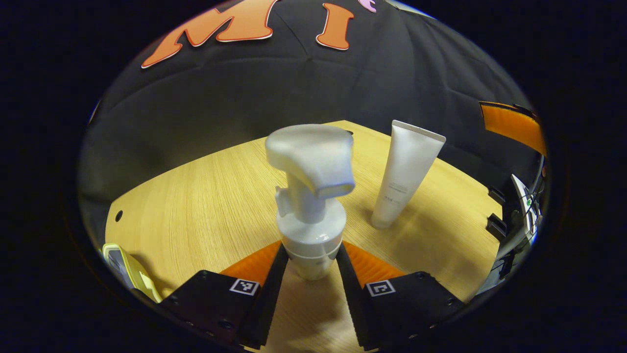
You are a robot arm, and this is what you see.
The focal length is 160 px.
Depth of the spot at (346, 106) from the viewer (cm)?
Roughly 48.0 cm
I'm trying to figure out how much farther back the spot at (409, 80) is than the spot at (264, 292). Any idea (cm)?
Roughly 31.3 cm
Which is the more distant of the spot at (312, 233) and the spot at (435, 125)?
The spot at (435, 125)
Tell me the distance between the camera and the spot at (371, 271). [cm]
Roughly 8.4 cm
